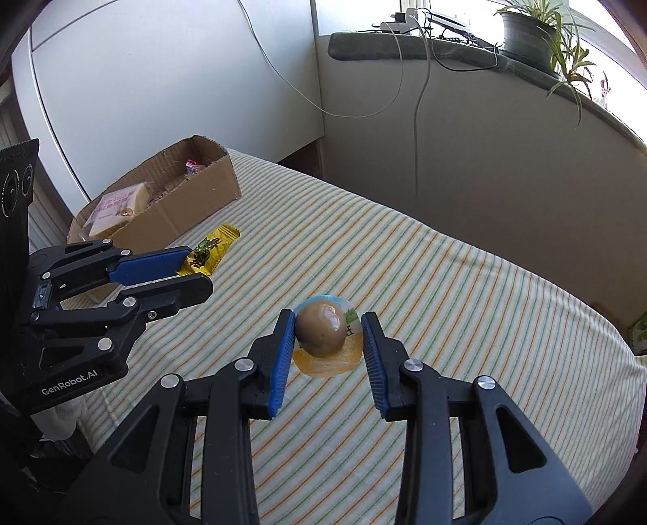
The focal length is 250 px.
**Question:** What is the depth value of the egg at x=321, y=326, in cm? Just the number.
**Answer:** 11.0

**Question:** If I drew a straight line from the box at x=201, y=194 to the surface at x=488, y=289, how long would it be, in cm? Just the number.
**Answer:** 32.0

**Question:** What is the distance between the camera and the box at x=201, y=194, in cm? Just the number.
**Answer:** 26.2

